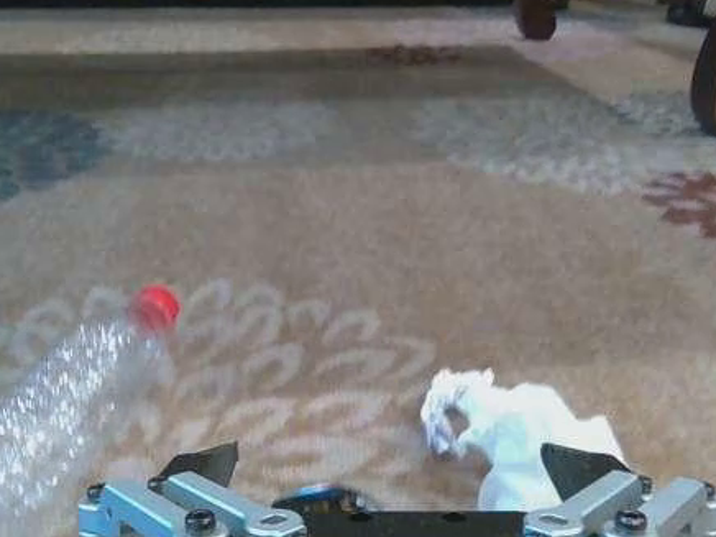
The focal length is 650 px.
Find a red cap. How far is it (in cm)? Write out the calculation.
Pixel: (161, 307)
Edges: (141, 290), (174, 322)
Size in the image = √((174 - 141)² + (322 - 290)²) = 46 px
Actual size ≈ 3.2 cm
Depth = focal length · actual size / size in the image = 650 · 3.2 / 46 = 45.2 cm
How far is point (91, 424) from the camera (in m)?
0.372
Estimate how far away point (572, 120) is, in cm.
96.7
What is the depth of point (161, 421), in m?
0.411
